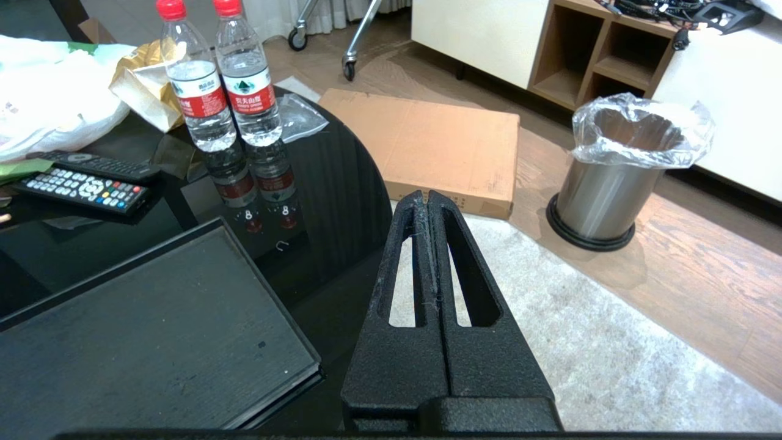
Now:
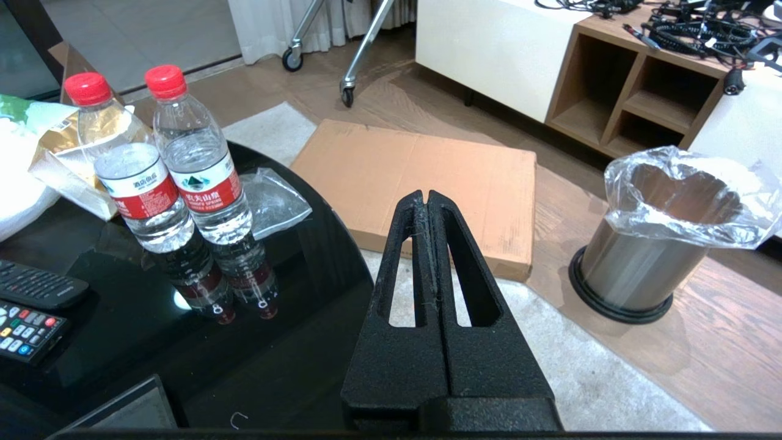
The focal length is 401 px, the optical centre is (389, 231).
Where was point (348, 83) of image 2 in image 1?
[350, 57]
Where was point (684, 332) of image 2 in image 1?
[643, 257]
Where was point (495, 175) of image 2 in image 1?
[483, 133]
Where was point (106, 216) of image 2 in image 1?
[165, 128]
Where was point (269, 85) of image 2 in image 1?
[276, 63]
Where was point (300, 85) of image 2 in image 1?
[305, 62]
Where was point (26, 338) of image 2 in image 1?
[121, 198]
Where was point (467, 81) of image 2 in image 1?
[458, 54]
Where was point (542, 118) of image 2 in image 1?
[525, 85]
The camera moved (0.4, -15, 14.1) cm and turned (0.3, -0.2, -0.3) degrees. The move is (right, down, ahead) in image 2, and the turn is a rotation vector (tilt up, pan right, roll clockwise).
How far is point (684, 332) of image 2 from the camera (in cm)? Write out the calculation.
Match in image 1: (643, 257)
Lens distortion: small
With the camera's turn undone = (643, 257) rotated by (-0.3, 0.2, 0.3) degrees = (645, 261)
Parallax in y = 261 - 332 = -71 px
Pixels from centre = 261 - 231 = 30 px
Depth = (focal length * move down - pixels from centre * move ahead) / parallax = (401 * (-15) - 30 * 14.1) / (-71) = (-6015 - 423) / (-71) = -6438 / (-71) = 90.7 cm
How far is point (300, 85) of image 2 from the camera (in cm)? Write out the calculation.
Match in image 1: (305, 62)
Lens distortion: small
With the camera's turn undone = (305, 62) rotated by (-0.3, 0.2, 0.3) degrees = (308, 64)
Parallax in y = 64 - 85 = -21 px
Pixels from centre = 64 - 231 = -167 px
Depth = (focal length * move down - pixels from centre * move ahead) / parallax = (401 * (-15) - (-167) * 14.1) / (-21) = (-6015 - (-2354.7)) / (-21) = -3660.3 / (-21) = 174.3 cm
